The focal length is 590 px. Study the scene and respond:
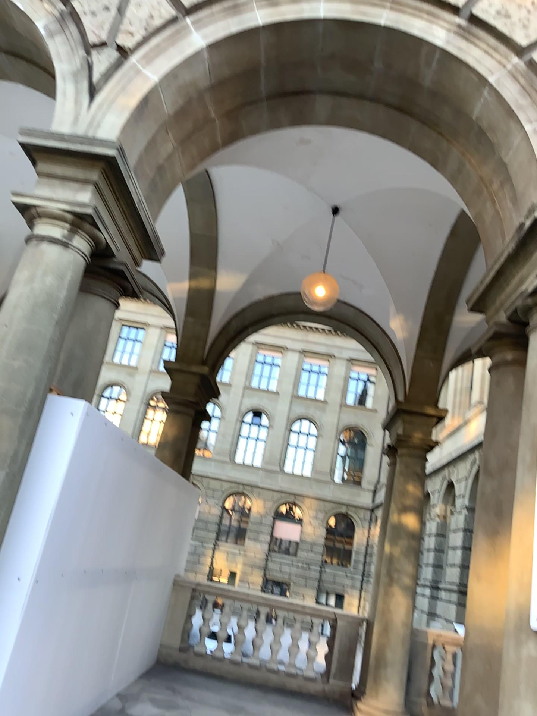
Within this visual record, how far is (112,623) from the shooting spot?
15.9 ft

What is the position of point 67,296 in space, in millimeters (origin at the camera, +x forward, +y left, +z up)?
(3514, 1184, 319)

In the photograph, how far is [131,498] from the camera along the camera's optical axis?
4801 millimetres

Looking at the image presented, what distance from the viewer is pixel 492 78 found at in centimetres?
362

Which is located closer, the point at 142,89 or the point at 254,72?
the point at 142,89

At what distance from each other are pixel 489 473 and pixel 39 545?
2.72 meters

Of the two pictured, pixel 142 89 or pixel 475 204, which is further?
pixel 475 204

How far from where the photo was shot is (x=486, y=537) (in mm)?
3688

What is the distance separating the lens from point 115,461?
4.27 m

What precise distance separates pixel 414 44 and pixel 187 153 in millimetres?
1790

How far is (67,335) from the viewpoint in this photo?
12.1 feet

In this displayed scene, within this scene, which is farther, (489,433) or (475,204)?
(475,204)

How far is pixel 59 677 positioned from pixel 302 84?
441cm

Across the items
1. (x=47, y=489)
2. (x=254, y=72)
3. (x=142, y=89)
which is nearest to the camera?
(x=47, y=489)

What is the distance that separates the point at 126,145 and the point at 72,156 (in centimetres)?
45

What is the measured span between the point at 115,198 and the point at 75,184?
0.25m

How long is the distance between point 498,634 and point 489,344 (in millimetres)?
1811

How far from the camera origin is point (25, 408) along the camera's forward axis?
3.26 meters

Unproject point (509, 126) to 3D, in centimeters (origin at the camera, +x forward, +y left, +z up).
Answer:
(371, -151, 140)

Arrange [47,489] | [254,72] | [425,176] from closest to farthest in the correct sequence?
1. [47,489]
2. [254,72]
3. [425,176]

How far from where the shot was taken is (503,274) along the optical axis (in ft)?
12.7

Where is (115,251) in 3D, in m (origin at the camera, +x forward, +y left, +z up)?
(3.85, 0.99, 0.64)

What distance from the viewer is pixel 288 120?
15.6ft
